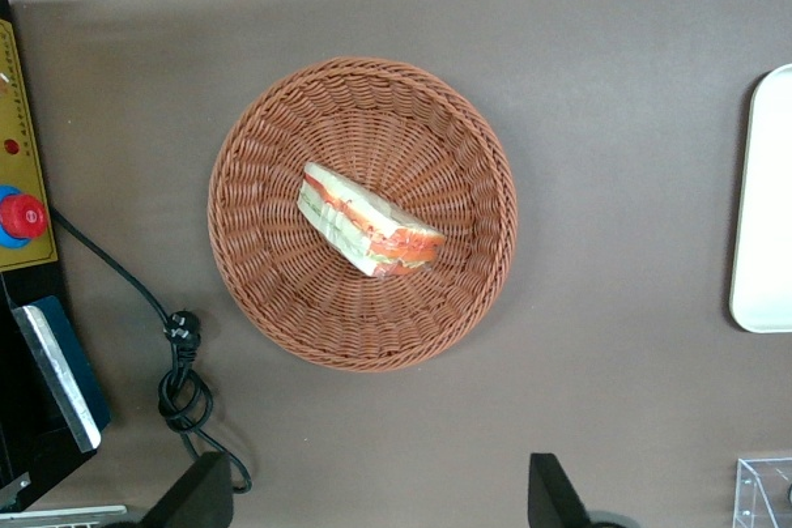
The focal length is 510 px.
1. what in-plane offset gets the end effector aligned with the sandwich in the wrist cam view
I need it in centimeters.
3.2cm to the left, then 7.2cm up
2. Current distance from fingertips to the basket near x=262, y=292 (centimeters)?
38.7cm
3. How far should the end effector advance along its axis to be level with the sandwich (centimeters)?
27.1cm
